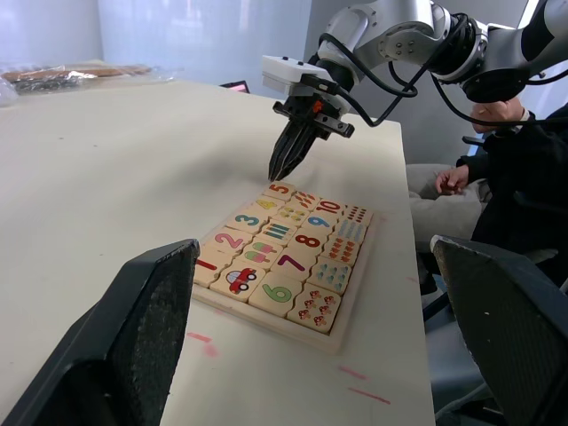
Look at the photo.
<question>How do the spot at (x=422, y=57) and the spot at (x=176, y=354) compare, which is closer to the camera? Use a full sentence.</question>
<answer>Between the spot at (x=422, y=57) and the spot at (x=176, y=354), the lens is nearest to the spot at (x=176, y=354).</answer>
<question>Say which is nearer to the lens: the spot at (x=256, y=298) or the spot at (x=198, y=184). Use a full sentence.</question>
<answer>Of the spot at (x=256, y=298) and the spot at (x=198, y=184), the camera is closer to the spot at (x=256, y=298).</answer>
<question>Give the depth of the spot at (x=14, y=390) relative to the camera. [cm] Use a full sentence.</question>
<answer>From where the picture was taken, the spot at (x=14, y=390) is about 16.0 cm away.</answer>
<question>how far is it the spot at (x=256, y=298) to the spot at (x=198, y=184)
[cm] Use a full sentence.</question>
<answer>The actual distance between the spot at (x=256, y=298) and the spot at (x=198, y=184) is close to 18.2 cm.</answer>
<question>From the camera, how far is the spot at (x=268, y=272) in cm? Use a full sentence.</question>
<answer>The estimated depth of the spot at (x=268, y=272) from the camera is 25.7 cm.</answer>
